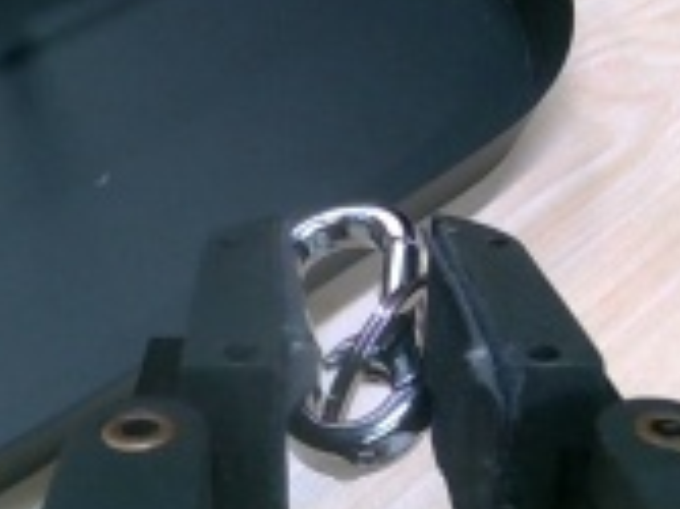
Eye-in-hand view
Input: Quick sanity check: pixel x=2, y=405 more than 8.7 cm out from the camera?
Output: Yes.
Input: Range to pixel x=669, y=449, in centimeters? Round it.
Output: 7 cm.
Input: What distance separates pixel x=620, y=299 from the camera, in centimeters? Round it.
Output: 25 cm.
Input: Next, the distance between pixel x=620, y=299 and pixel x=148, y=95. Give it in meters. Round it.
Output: 0.15 m.
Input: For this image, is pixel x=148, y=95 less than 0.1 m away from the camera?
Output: No.
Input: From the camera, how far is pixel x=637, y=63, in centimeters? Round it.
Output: 31 cm.
